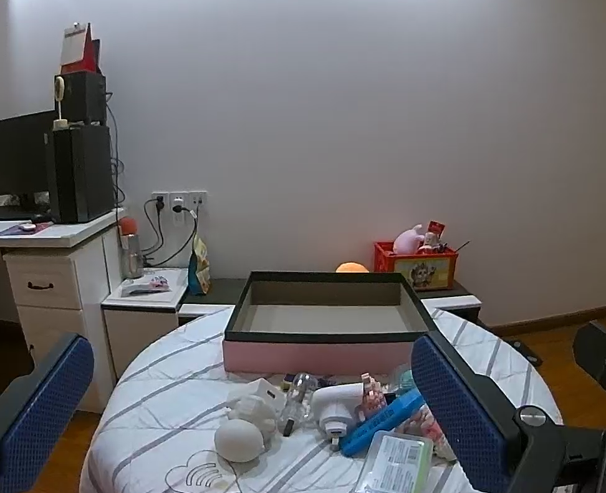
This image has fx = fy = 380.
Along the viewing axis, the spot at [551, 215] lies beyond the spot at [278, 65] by 0.9 ft.
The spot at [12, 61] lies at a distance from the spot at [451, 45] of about 7.1 ft.
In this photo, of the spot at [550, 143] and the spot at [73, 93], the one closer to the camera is the spot at [73, 93].
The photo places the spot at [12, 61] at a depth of 4.4 ft.
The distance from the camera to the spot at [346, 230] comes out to 5.6 ft.
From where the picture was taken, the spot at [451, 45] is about 5.0 ft away.
